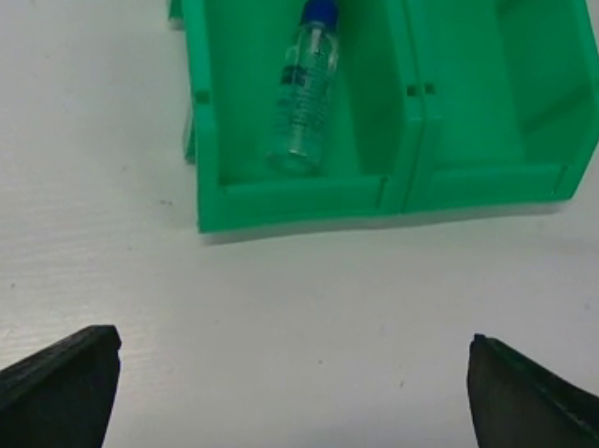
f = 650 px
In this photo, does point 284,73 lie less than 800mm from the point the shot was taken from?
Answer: yep
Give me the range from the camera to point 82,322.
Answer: about 351mm
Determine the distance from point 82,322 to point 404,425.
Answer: about 194mm
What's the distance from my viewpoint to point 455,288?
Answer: about 408mm
